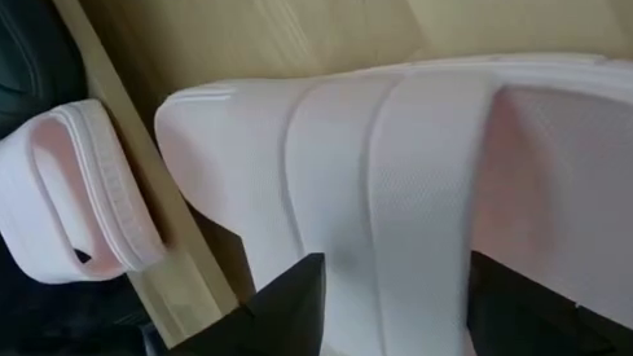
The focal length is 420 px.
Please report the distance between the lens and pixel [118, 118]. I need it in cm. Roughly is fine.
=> 24 cm, roughly.
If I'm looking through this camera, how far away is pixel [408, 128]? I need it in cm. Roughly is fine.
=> 10 cm, roughly.
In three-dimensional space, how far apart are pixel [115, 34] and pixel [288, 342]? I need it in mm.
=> That's roughly 311 mm.
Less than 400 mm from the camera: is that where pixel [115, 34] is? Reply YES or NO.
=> YES
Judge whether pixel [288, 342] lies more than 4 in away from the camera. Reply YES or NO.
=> NO
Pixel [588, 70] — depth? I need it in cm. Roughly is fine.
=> 9 cm or so.
